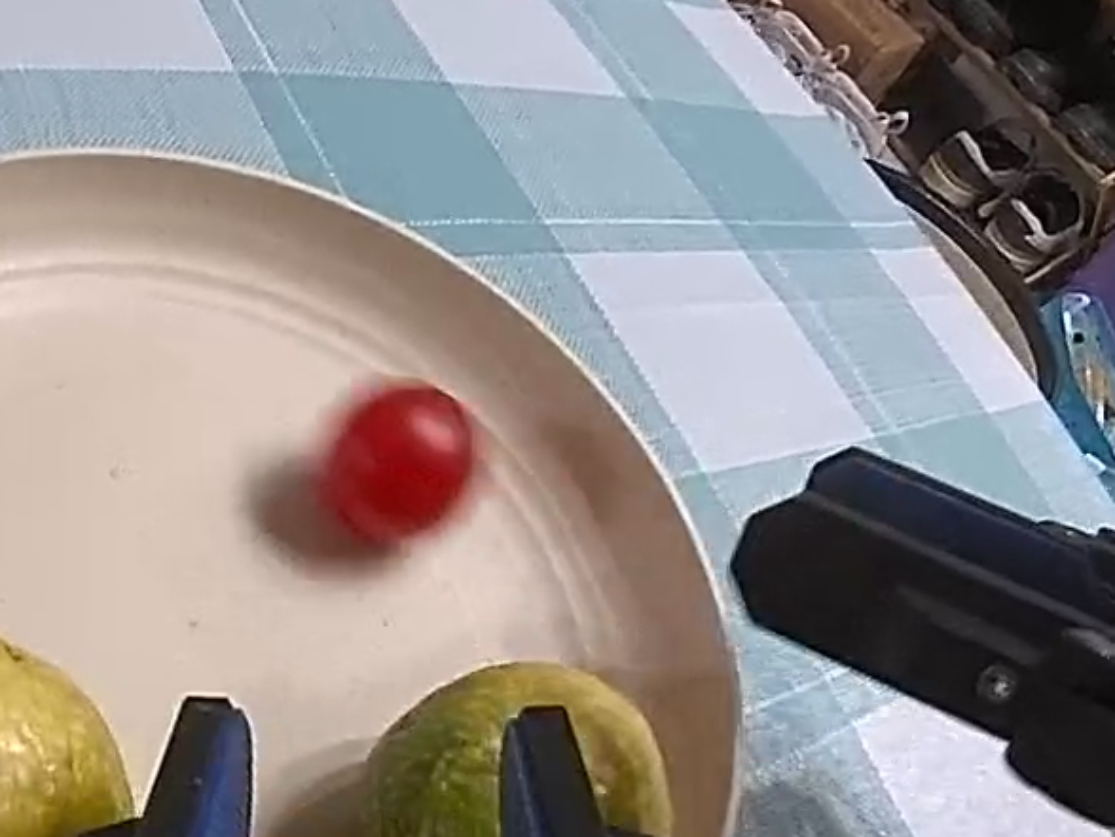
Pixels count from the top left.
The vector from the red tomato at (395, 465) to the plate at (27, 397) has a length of 8.6cm.
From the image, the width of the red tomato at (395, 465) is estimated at 3.0cm.
